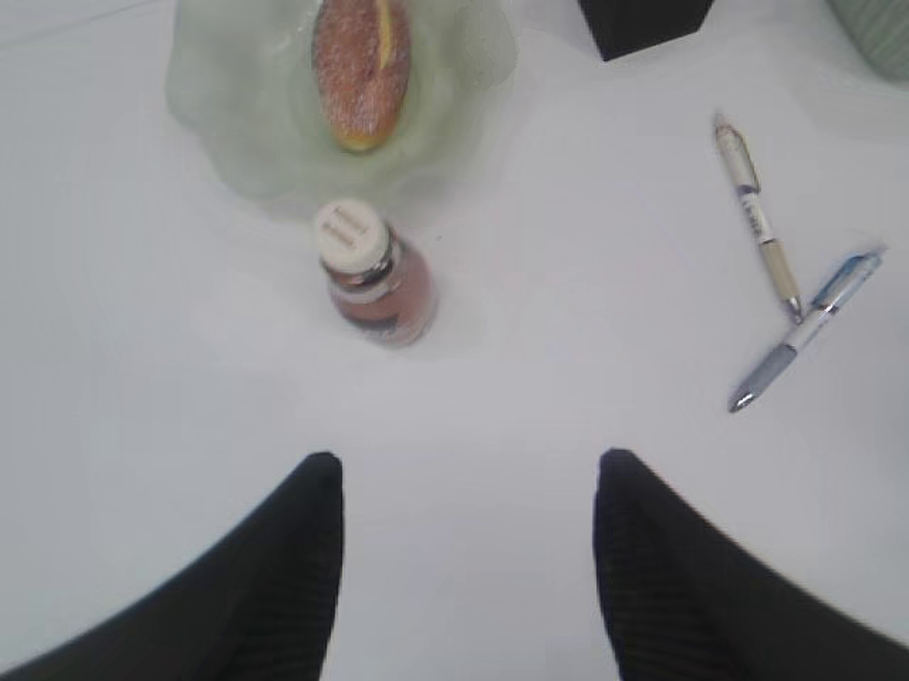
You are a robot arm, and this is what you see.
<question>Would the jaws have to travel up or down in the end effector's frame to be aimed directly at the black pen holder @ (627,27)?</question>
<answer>up</answer>
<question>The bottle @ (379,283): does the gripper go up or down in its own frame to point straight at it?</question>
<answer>down</answer>
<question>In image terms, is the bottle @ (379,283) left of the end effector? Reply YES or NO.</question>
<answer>YES.</answer>
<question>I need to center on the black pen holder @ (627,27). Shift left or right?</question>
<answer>right</answer>
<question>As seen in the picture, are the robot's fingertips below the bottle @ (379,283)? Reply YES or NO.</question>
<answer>YES.</answer>
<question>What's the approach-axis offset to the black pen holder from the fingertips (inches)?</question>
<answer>15.2</answer>
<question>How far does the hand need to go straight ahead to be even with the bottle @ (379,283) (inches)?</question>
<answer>8.6</answer>
